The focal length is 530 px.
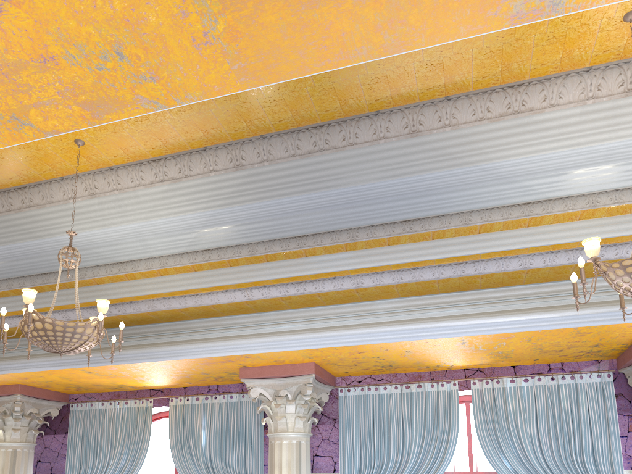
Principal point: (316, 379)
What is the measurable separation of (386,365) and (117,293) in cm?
346

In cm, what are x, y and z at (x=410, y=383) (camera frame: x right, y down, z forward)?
(134, 6, 747)

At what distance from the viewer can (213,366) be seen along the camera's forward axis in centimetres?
703

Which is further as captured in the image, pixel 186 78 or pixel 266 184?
pixel 266 184

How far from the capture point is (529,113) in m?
4.37

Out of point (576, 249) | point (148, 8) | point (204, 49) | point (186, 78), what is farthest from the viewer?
point (576, 249)

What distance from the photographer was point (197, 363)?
22.4 feet

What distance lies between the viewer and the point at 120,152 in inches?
205

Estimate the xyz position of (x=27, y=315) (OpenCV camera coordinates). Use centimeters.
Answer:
(-236, -52, 432)

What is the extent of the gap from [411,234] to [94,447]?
250 inches

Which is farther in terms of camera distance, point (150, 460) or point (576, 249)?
point (150, 460)

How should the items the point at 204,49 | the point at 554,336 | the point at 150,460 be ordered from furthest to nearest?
the point at 150,460
the point at 554,336
the point at 204,49

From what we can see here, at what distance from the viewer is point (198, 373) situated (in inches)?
293

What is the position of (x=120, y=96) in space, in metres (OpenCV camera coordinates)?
(-0.77, -1.11, 2.07)

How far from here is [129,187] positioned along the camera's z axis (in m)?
5.47

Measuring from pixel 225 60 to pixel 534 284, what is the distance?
4.61m

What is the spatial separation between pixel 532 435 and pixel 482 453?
35.9 inches

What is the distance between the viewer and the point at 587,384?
6.70 m

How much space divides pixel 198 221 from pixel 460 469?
4.86 metres

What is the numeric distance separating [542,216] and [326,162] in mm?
2053

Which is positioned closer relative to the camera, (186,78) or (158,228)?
(186,78)

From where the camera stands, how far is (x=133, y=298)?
6.30m

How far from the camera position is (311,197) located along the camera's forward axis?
16.8ft
